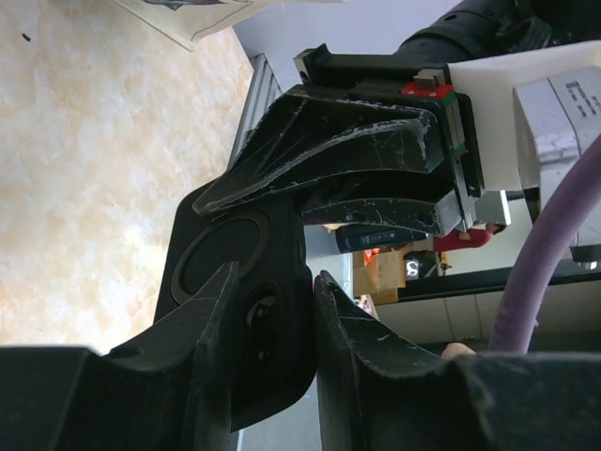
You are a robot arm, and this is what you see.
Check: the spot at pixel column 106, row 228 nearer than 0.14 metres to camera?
No.
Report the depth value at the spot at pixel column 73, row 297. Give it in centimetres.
28.3 centimetres.
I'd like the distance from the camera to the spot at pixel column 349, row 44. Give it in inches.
29.5 inches.
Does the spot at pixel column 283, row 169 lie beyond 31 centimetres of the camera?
No.
